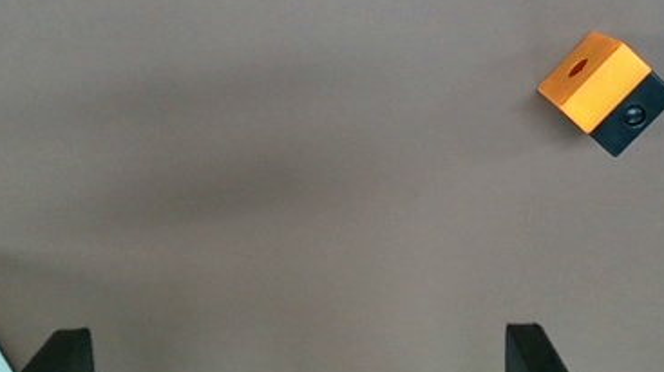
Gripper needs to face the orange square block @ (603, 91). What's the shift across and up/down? Jog 21.7cm to the right and 0.9cm up.
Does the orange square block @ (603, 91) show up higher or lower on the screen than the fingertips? In the image, the orange square block @ (603, 91) appears higher than the fingertips.
